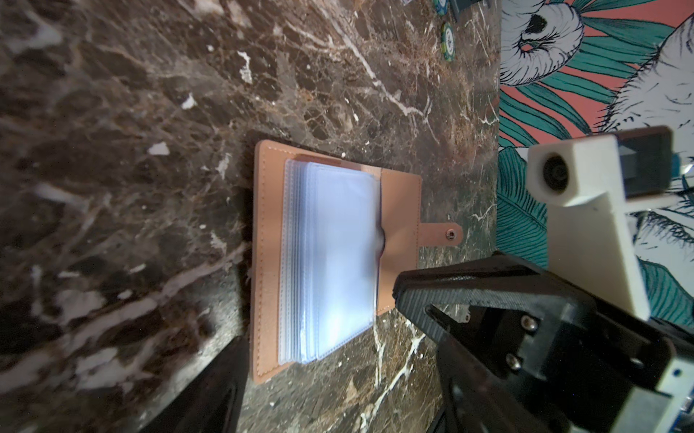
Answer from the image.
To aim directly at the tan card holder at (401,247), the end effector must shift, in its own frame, down.
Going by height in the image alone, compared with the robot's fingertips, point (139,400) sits lower.
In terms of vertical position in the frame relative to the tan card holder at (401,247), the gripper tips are further down.
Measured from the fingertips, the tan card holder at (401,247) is 12.1cm away.
